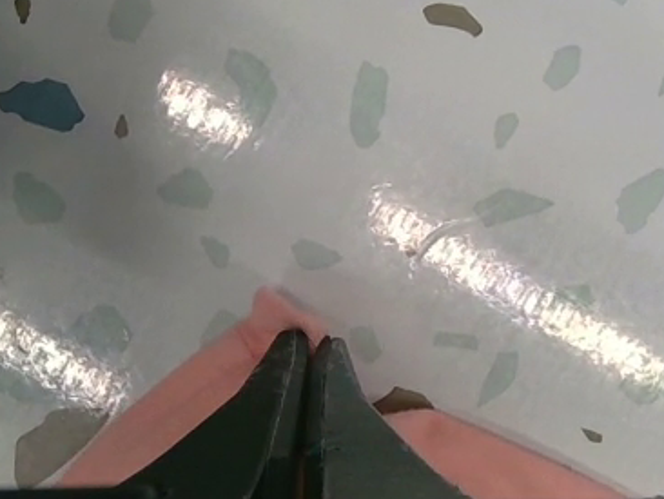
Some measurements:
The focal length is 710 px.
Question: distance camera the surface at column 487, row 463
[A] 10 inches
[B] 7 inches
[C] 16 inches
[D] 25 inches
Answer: [B]

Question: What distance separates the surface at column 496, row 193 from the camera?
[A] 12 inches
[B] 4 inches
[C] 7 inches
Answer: [C]

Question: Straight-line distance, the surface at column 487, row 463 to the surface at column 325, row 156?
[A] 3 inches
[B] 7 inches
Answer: [A]

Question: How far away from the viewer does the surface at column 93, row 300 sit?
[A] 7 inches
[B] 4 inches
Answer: [A]

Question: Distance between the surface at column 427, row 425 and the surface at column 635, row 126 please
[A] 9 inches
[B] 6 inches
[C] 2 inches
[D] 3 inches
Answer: [D]

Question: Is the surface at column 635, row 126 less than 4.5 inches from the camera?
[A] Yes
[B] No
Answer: [B]

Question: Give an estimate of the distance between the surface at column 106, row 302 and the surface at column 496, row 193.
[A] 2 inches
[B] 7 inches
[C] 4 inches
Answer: [C]

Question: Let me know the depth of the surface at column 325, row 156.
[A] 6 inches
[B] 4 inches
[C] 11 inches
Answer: [A]

